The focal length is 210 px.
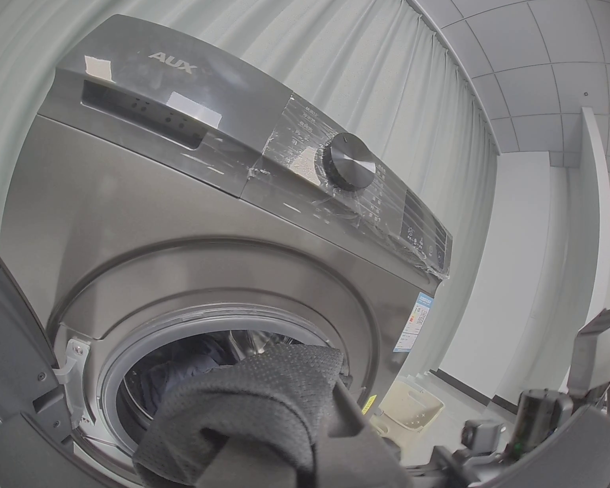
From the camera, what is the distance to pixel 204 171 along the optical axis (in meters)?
0.146

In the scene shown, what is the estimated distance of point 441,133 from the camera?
1.186 meters

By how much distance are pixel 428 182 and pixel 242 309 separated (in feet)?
4.417

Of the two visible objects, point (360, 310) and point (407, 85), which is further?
point (407, 85)

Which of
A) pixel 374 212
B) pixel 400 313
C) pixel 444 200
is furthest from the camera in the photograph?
pixel 444 200

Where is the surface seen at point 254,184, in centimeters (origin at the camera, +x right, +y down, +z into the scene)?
(-4.2, -5.0, 16.6)

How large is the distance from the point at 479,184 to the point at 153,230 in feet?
7.956

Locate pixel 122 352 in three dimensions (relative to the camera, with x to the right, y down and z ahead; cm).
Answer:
(-16.8, 9.9, 13.4)

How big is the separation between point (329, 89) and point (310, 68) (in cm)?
12.6

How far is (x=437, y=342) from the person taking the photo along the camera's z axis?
1612 millimetres

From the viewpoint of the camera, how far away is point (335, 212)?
204 mm

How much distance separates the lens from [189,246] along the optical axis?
15.6cm

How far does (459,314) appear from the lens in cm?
175.2

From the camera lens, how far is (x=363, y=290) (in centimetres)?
24.5

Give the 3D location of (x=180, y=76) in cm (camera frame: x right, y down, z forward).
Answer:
(-9.8, -13.5, 12.0)

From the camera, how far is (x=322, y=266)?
21.7 centimetres

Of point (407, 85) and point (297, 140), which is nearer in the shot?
point (297, 140)

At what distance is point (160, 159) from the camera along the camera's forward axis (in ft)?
0.426

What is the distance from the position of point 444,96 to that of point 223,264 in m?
1.958

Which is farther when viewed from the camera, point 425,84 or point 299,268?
point 425,84

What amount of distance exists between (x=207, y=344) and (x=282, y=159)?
0.486 meters

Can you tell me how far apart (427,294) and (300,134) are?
1.072ft

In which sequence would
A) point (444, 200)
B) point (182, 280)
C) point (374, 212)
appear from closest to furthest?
point (182, 280) < point (374, 212) < point (444, 200)
